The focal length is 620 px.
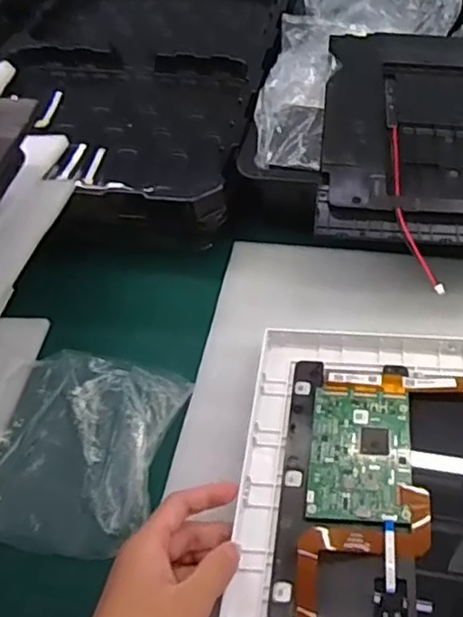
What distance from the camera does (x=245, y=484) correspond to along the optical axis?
1.442ft

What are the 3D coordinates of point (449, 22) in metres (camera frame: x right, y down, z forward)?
(0.264, -0.350, 0.685)

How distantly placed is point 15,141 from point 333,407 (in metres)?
0.295

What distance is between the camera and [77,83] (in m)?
0.700

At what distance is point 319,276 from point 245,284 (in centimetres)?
6.8

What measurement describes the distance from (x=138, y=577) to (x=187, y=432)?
142 mm

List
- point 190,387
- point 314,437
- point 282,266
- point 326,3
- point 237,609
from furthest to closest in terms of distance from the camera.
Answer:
point 326,3
point 282,266
point 190,387
point 314,437
point 237,609

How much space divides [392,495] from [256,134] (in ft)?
1.122

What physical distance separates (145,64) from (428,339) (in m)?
0.464

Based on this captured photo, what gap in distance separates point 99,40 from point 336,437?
1.833 feet

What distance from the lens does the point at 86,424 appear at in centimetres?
47.6

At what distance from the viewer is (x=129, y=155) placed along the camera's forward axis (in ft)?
2.021

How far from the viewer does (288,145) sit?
1.839ft

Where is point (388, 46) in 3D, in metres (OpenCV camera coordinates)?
(0.166, -0.278, 0.609)

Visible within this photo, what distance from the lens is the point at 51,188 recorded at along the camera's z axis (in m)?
0.526

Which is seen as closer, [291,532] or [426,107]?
[291,532]

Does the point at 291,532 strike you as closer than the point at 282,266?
Yes

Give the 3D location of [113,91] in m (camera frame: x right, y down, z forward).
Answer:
(-0.129, -0.245, 0.696)

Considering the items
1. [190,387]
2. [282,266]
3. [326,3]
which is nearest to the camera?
[190,387]

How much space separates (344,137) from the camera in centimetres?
52.6

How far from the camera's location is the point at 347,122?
1.757ft

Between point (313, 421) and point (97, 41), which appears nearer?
point (313, 421)

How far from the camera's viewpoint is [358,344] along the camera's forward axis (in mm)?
491
